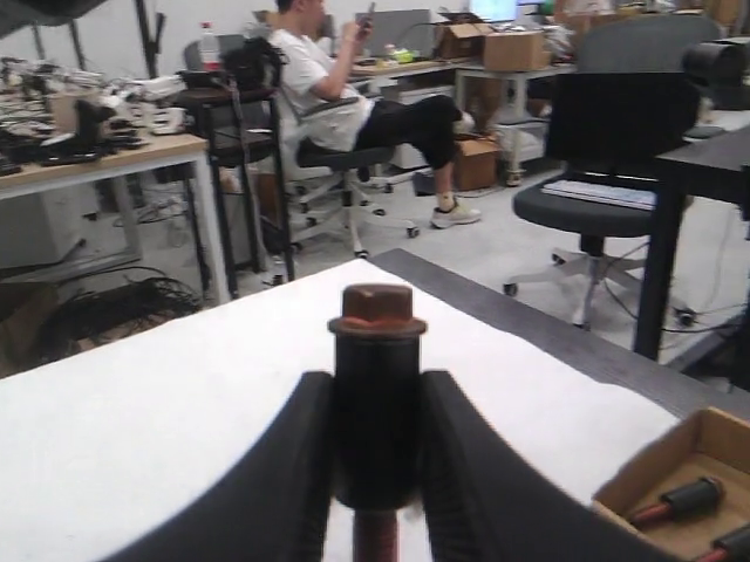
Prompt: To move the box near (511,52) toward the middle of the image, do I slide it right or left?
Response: left

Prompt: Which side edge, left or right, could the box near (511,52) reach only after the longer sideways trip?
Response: left

